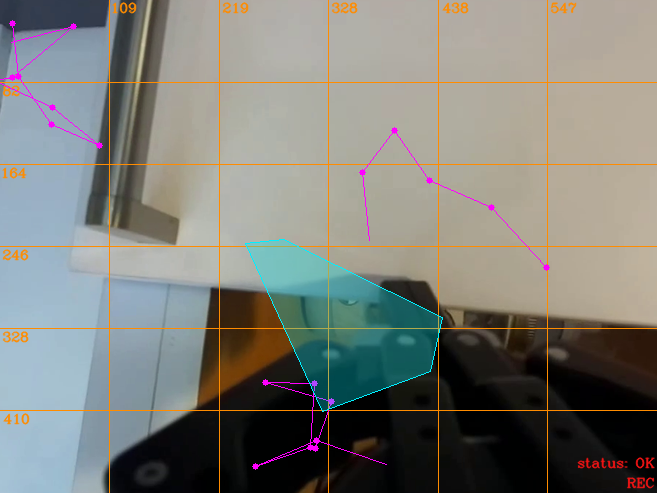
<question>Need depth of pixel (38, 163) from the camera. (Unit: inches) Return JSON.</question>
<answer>{"value_in": 23.5}</answer>
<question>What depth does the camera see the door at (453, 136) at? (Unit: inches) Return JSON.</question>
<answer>{"value_in": 6.9}</answer>
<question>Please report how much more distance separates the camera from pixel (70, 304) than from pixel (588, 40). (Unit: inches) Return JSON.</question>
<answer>{"value_in": 15.3}</answer>
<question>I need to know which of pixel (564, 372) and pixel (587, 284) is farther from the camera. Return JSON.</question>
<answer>{"value": "pixel (587, 284)"}</answer>
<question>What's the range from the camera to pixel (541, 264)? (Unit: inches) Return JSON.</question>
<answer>{"value_in": 6.5}</answer>
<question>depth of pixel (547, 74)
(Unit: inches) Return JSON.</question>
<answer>{"value_in": 6.8}</answer>
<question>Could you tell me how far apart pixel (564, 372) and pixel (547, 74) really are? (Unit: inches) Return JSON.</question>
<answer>{"value_in": 4.0}</answer>
